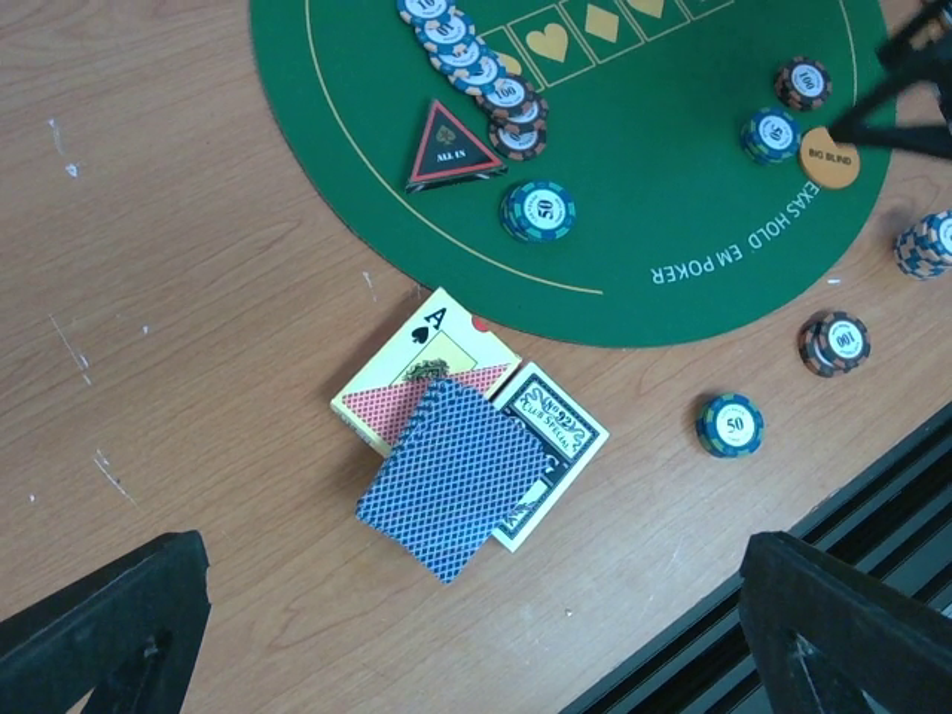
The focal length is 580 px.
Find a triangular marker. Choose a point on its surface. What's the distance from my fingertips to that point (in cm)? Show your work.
Where the fingertips would meet: at (474, 569), depth ≈ 9.5 cm
Triangular marker: at (451, 155), depth ≈ 36.8 cm
Forward = object depth - fingertip depth = 36.8 - 9.5 = 27.3 cm
Right of the fingertips ≈ -1.3 cm
Down from the fingertips ≈ -16.4 cm
Straight-line distance = √(forward² + right² + down²) = √(27.3² + (-1.3)² + (-16.4)²) = 31.9 cm
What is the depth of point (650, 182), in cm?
40.1
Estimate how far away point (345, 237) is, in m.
0.360
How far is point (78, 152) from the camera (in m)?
0.342
